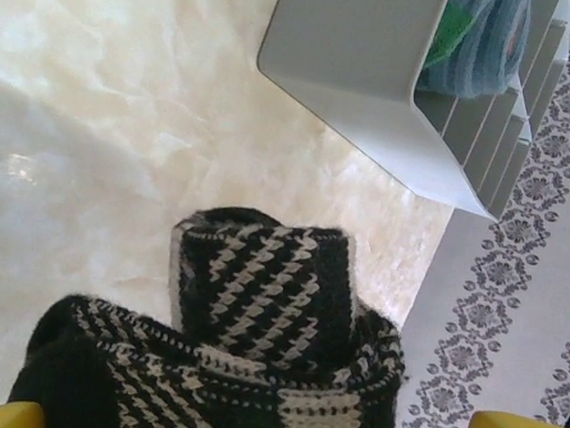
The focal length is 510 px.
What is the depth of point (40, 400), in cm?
8.8
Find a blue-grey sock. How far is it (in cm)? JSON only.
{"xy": [486, 14], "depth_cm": 20.6}
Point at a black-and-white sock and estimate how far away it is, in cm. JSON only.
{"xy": [236, 360], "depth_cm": 7.7}
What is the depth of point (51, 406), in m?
0.086
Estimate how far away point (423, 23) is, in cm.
19.3
